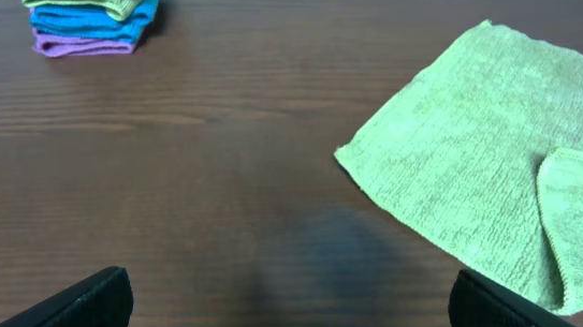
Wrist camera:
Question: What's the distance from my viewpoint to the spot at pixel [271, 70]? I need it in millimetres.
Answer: 346mm

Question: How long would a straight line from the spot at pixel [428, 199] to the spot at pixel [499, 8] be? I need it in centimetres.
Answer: 32.0cm

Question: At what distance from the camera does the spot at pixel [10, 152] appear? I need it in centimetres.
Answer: 27.8cm

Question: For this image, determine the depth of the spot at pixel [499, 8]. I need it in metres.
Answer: 0.424m

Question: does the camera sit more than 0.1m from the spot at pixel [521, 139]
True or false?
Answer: true

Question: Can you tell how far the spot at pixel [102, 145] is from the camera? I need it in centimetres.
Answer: 28.2cm

